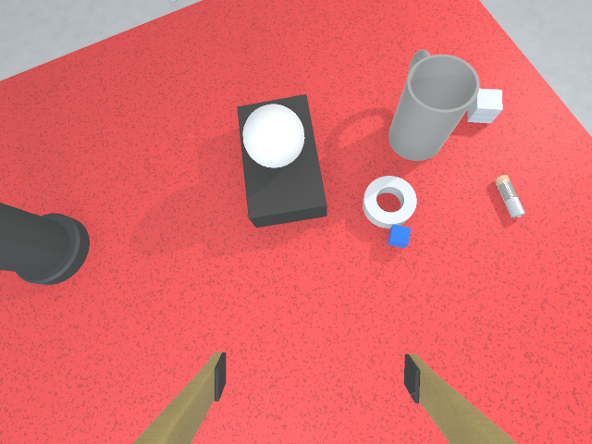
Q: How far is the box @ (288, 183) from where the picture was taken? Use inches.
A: approx. 14.3 inches
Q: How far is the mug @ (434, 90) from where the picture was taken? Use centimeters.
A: approx. 36.9 centimeters
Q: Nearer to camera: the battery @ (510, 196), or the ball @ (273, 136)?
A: the ball
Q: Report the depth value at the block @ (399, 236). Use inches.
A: approx. 14.1 inches
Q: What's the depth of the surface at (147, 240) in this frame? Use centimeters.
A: approx. 40.5 centimeters
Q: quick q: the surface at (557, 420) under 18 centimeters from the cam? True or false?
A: false
